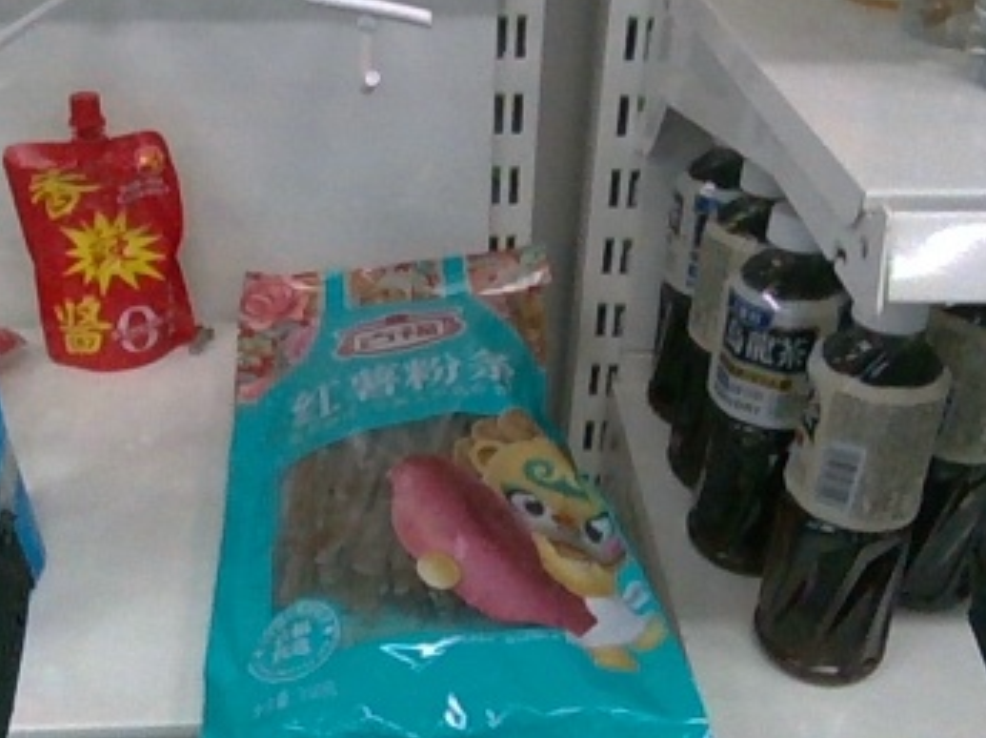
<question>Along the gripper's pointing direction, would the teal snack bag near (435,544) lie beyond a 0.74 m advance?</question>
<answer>No</answer>
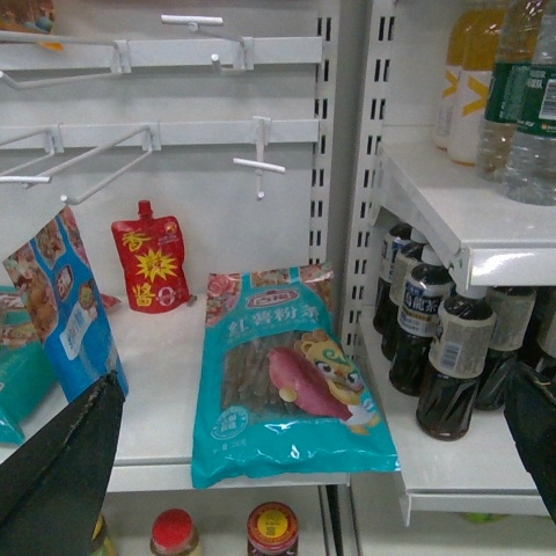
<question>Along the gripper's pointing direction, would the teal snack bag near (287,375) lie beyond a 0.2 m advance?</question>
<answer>Yes</answer>
